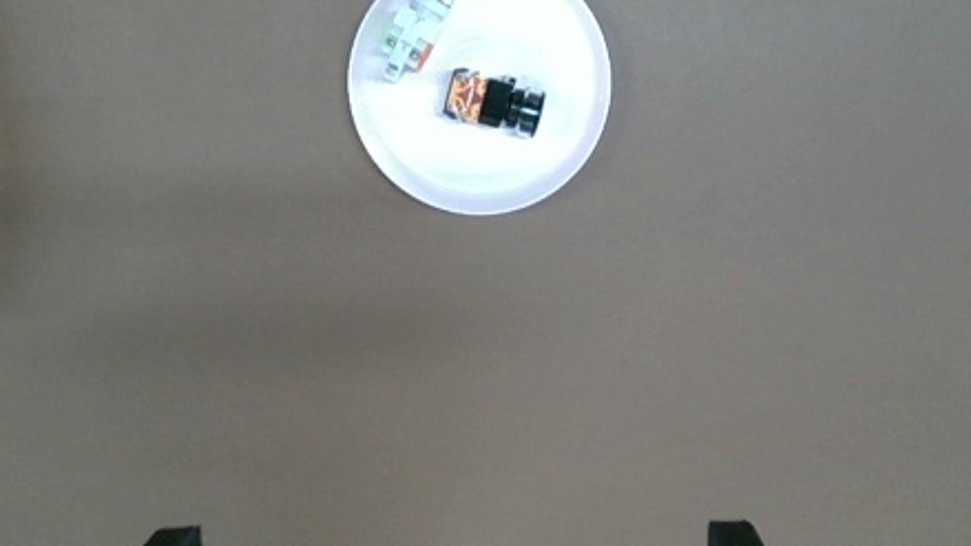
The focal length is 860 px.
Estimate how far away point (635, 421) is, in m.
0.665
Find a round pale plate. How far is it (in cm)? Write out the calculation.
Position in the image: (518, 21)
Edges: (348, 81), (609, 81)
Size in the image = 609 − 348 = 261 px
Physical size ≈ 18.4 cm
Distance = focal length × physical size ÷ size in the image = 860 × 18.4 ÷ 261 = 60.6 cm
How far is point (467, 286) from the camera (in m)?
0.641
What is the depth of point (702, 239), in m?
0.642
